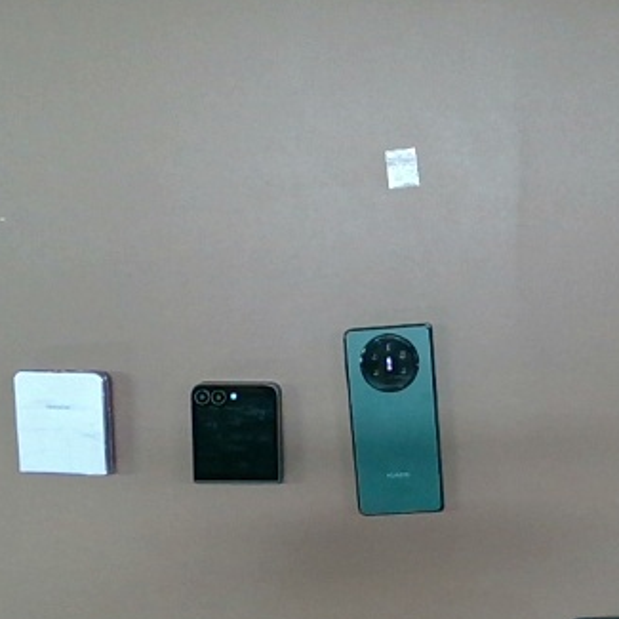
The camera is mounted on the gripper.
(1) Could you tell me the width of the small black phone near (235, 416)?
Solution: 74 millimeters
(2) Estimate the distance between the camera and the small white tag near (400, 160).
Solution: 586 millimeters
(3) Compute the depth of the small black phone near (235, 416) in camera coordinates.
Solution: 606 millimeters
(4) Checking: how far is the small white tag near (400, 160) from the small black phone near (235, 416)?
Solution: 246 millimeters
